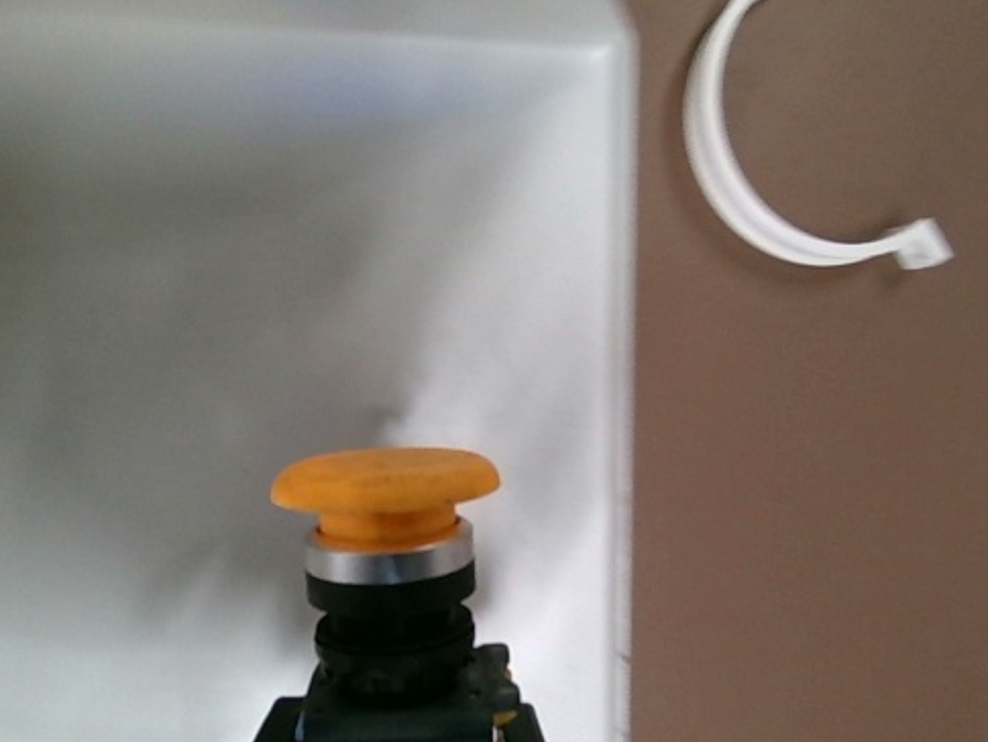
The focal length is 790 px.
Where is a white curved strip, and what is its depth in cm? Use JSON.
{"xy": [917, 245], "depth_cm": 42.9}
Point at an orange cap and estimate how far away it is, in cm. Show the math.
Pixel: (383, 500)
Opposite edges: (271, 499), (465, 499)
Size in pixels = 465 - 271 = 194 px
True size: about 3.5 cm
Depth = focal length * true size / size in pixels = 790 * 3.5 / 194 = 14.3 cm
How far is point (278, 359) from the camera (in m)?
0.189
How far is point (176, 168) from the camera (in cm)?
18.1
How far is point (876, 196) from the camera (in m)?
0.434
